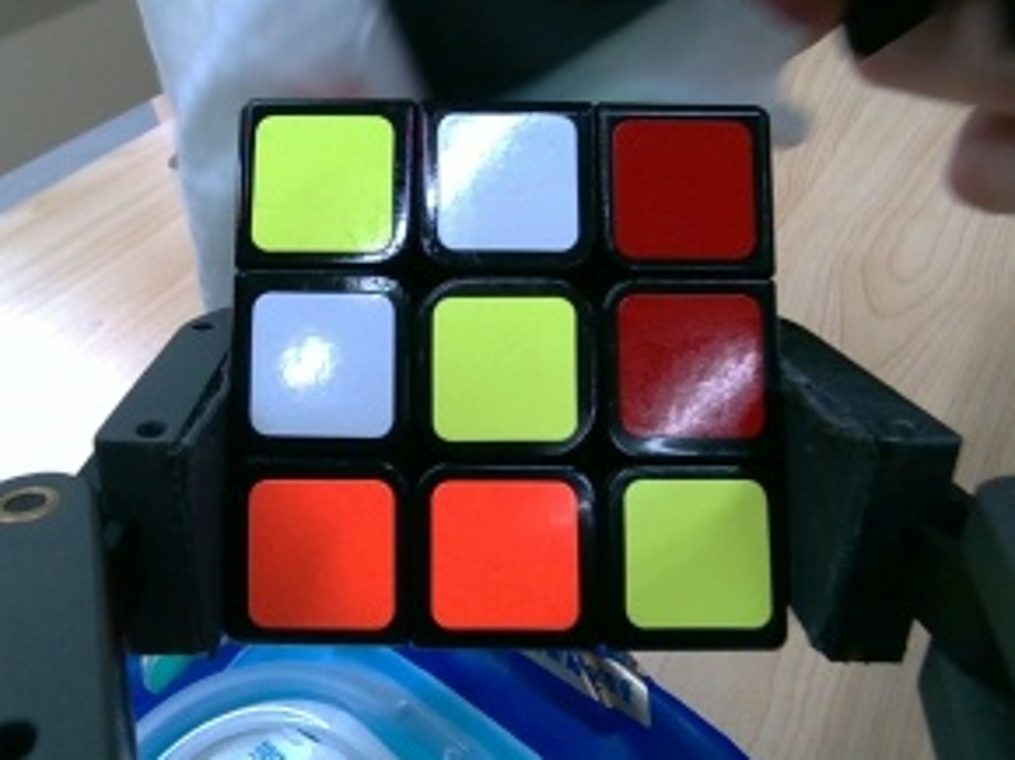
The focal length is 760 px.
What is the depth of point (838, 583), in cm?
7.2
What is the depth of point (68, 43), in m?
1.544
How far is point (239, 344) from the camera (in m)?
0.084
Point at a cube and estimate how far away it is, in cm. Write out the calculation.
Location: (505, 390)
Edges: (231, 371), (773, 379)
Apparent size = sqrt((773 - 231)^2 + (379 - 371)^2) = 542 px
Physical size: about 5.9 cm
Distance = focal length * physical size / apparent size = 760 * 5.9 / 542 = 8.3 cm
